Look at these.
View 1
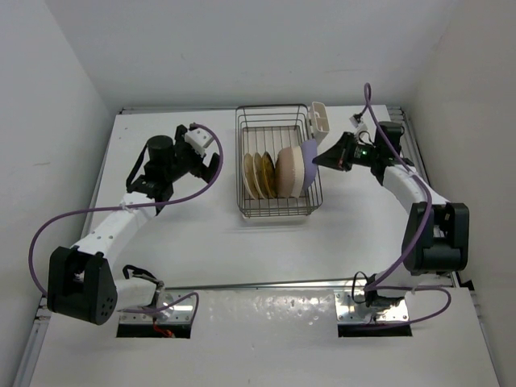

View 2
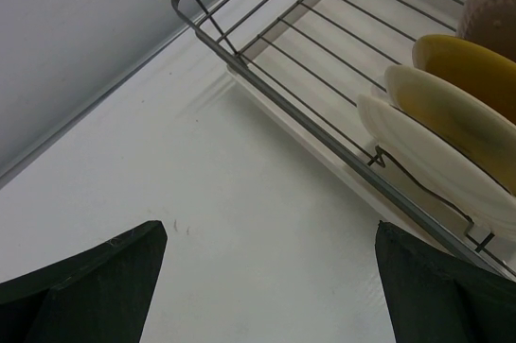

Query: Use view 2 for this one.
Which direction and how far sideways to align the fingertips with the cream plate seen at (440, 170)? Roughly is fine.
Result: Right: 0.10 metres.
